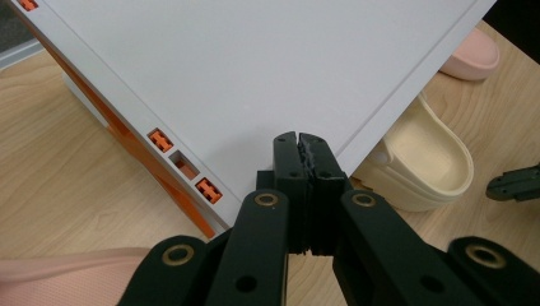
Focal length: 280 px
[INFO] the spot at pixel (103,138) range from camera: 0.271 m
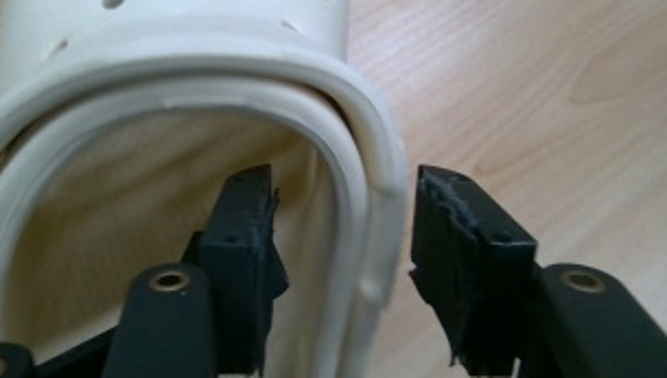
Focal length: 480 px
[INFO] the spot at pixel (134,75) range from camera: 0.078 m
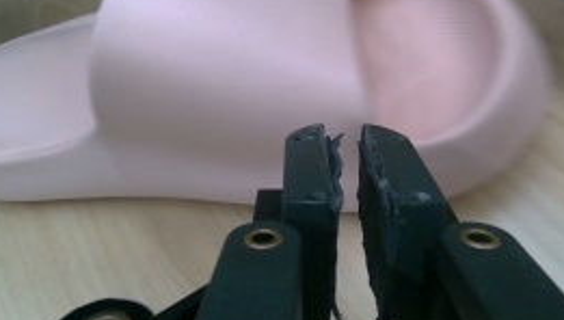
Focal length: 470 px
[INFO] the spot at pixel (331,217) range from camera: 0.076 m
